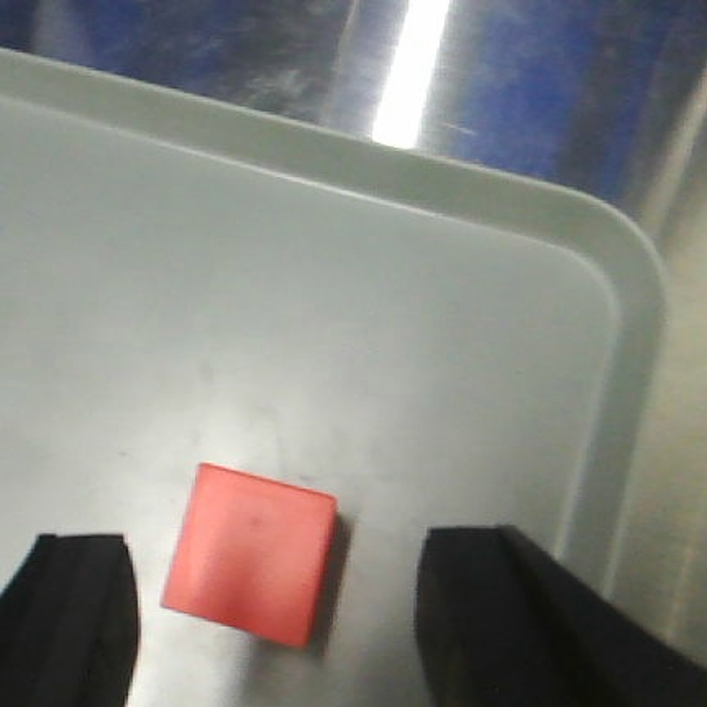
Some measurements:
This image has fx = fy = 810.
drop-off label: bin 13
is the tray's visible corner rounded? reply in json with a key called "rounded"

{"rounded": true}

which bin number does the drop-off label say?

bin 13

More than 2 cm wide: is that true of the red block at pixel (250, 553)? Answer yes or no.

yes

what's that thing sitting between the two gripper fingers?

it's a red block with a square top.

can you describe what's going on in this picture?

a gripper's two dark fingers are positioned on either side of a red block lying in a grey tray. the tray has a raised rim with a rounded corner, and it rests on a shiny metallic surface with blue patches and a bright streak of light.

